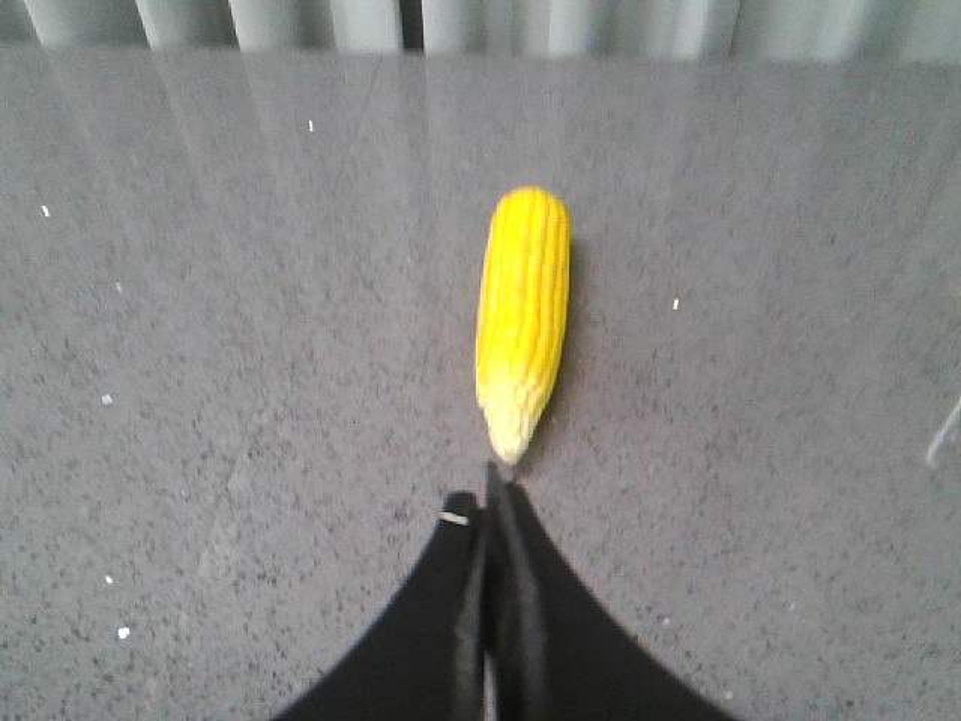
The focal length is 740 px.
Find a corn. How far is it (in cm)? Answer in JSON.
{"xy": [521, 308], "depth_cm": 37.4}
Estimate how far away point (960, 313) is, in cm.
43.3
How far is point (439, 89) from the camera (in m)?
0.629
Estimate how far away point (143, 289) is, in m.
0.449
